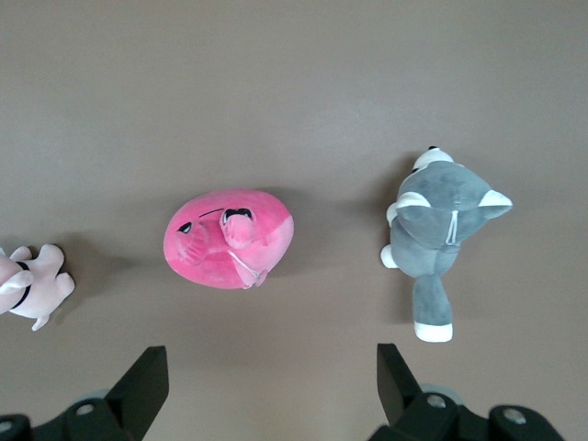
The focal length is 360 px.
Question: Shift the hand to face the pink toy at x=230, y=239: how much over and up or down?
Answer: Left by 6.4 cm, up by 1.0 cm.

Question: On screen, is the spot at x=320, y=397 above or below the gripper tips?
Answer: Below.

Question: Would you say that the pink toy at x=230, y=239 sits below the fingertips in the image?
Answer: No.

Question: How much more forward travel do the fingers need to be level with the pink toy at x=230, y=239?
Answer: 25.3 cm.

